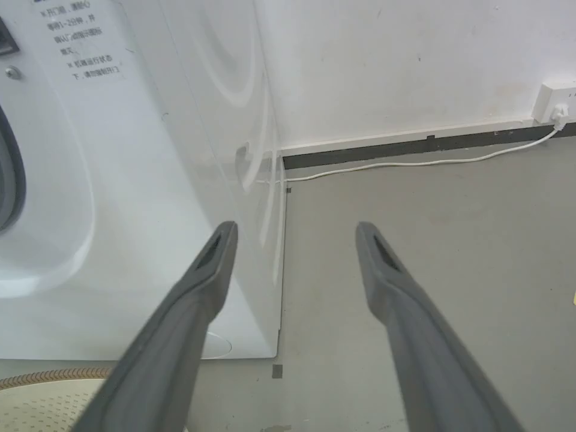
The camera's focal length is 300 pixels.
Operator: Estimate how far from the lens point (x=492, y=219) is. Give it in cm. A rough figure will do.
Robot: 61
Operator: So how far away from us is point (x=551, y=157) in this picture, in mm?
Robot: 706
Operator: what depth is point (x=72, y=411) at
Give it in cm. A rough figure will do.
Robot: 40
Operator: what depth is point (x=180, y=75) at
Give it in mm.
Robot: 208
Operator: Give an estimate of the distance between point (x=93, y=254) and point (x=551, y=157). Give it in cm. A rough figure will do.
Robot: 96
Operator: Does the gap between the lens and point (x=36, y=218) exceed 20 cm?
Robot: Yes.
